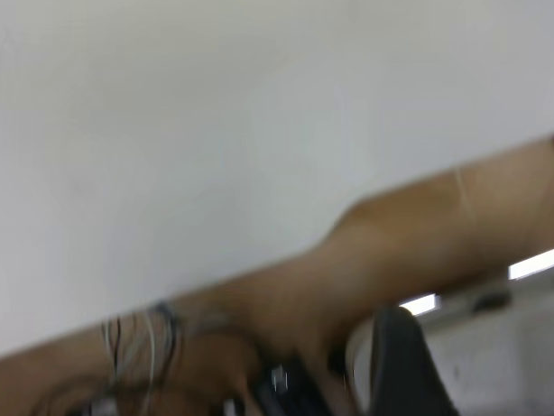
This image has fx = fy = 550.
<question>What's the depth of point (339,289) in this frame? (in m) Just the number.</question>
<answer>1.192</answer>
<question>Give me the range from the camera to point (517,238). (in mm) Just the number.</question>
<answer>1213</answer>
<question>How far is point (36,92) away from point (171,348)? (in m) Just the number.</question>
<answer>0.835</answer>
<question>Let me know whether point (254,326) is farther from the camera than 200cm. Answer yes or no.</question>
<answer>No</answer>
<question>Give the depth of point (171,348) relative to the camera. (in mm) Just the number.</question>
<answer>1175</answer>
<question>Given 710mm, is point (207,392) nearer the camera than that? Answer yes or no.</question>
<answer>No</answer>
